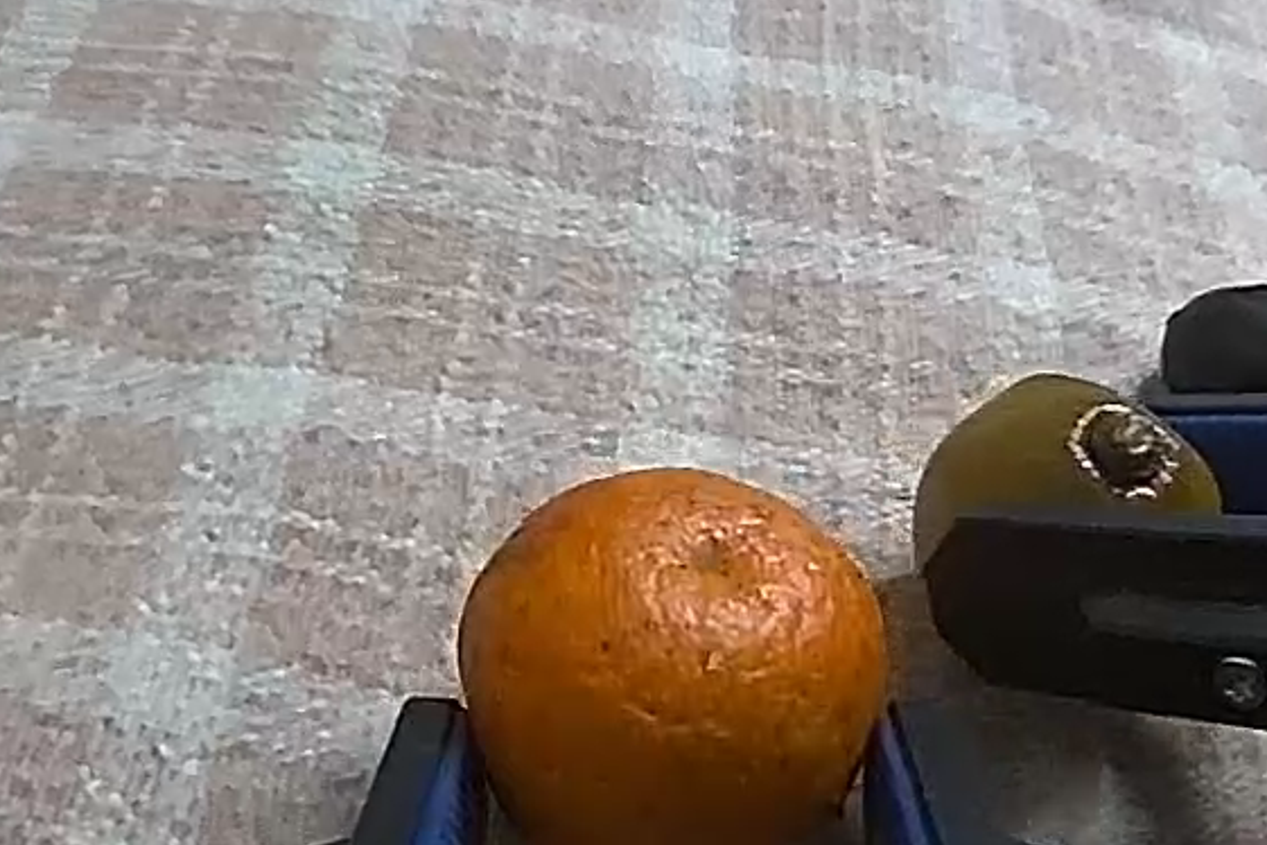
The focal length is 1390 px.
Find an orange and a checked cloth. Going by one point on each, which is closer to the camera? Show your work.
Orange: pixel (676, 678), depth ≈ 10.8 cm
Checked cloth: pixel (28, 464), depth ≈ 14.1 cm
Depths: 10.8 < 14.1
Closer to the camera: orange
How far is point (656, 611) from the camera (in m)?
0.11
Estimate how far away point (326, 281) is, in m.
0.17
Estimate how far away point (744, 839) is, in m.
0.11
